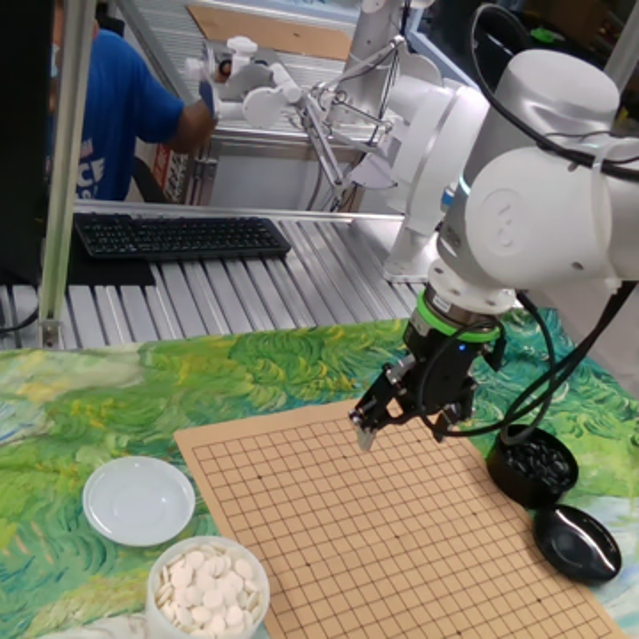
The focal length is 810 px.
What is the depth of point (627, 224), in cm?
48.5
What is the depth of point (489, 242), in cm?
56.6
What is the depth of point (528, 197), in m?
0.534
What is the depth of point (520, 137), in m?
0.656
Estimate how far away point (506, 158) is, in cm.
55.1
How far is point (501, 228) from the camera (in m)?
0.555
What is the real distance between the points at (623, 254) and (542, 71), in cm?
21.0
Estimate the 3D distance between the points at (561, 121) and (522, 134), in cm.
4.3
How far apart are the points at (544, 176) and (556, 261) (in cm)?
5.6
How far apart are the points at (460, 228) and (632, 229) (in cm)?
25.9
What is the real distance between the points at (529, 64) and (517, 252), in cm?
18.8
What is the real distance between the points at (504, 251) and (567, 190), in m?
0.063
